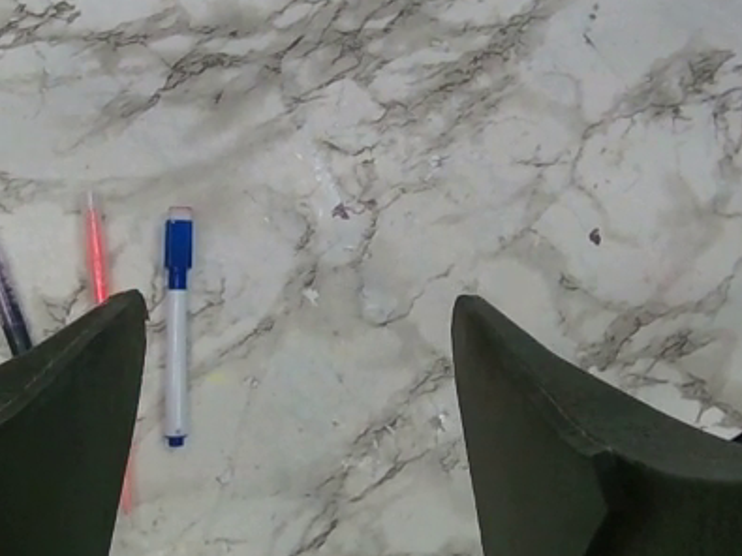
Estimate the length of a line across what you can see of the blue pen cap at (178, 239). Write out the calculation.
Actual span ~ 4.0 cm
Edges: (178, 207), (178, 288)
Span in the image = 288 - 207 = 81 px
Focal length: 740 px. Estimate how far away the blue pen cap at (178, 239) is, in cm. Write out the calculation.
Depth = focal length * actual span / span in the image = 740 * 4.0 / 81 = 36.5 cm
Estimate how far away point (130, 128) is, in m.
0.36
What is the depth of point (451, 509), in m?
0.37
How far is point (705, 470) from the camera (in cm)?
6.3
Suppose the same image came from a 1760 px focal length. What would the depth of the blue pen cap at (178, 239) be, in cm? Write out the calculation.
Depth = focal length * actual span / span in the image = 1760 * 4.0 / 81 = 86.9 cm
